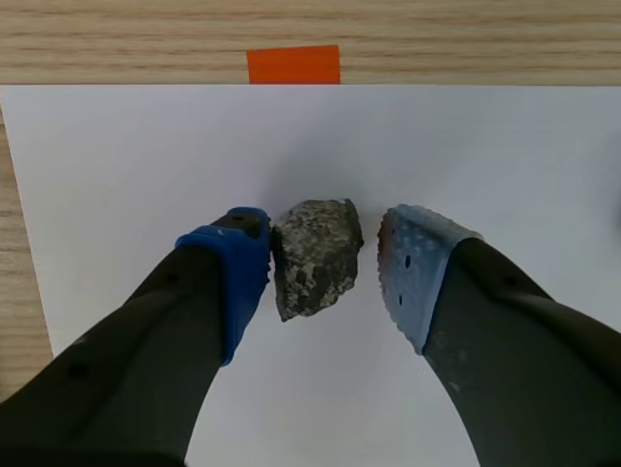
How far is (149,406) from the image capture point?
7.9 cm

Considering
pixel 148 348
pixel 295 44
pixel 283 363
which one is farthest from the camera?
pixel 283 363

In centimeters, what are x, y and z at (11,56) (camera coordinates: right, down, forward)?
(-6.6, -3.9, 10.3)

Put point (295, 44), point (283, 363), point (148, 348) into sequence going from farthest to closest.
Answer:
point (283, 363)
point (295, 44)
point (148, 348)

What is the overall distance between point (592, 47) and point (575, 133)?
0.02 meters

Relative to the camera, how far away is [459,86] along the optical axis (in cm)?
11.5

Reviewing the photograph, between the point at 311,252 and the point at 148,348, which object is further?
the point at 311,252

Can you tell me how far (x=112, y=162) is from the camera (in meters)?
0.11

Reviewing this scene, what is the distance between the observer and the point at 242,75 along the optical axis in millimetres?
109

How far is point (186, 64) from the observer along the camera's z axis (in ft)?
0.35

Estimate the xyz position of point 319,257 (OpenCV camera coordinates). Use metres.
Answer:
(0.002, 0.006, 0.122)

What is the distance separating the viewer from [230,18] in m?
0.10

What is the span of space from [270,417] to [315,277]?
5.4 centimetres

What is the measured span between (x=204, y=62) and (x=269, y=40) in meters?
0.01

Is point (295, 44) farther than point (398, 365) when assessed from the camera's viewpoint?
No

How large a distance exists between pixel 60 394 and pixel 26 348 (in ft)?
0.26

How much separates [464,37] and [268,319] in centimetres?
8.5

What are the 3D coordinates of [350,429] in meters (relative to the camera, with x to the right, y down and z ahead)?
(0.012, 0.060, 0.152)

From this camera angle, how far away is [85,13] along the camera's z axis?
0.10 metres

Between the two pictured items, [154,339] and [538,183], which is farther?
[538,183]

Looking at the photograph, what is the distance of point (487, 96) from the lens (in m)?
0.12

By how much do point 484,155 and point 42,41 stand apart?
0.345ft

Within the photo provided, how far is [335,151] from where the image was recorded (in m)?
0.12
